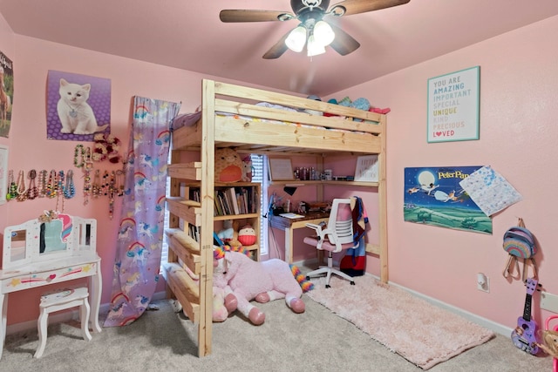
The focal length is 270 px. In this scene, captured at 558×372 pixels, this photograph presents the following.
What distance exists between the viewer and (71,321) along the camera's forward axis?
89.4 inches

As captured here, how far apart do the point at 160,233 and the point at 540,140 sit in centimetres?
316

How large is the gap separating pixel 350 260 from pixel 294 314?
1.12 m

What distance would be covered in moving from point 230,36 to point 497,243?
270 cm

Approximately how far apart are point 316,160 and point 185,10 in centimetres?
251

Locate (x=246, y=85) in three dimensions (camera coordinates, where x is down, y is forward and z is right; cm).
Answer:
(-121, 323, -39)

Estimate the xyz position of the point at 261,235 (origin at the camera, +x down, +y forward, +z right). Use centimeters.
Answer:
(64, 347, -23)

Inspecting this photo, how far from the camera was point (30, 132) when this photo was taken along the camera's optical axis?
218 centimetres

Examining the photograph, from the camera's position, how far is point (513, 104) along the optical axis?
2.05 m

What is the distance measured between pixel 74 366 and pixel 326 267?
2.34 m

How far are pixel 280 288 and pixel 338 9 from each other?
2380 mm

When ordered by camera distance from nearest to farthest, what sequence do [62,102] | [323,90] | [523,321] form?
[523,321] → [62,102] → [323,90]

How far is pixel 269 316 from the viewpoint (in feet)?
7.67

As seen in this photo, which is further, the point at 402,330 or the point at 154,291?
the point at 154,291

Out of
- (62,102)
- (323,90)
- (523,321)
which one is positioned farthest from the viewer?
(323,90)

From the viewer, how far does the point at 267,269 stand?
2760mm

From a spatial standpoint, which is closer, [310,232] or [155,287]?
[155,287]

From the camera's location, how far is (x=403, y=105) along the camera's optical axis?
2801 millimetres

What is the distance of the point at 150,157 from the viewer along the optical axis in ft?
8.23

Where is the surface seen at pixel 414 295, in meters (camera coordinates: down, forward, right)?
(1.10, 2.69, 1.36)

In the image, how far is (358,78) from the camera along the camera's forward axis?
3.09 meters

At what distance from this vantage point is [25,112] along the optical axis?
2154 millimetres
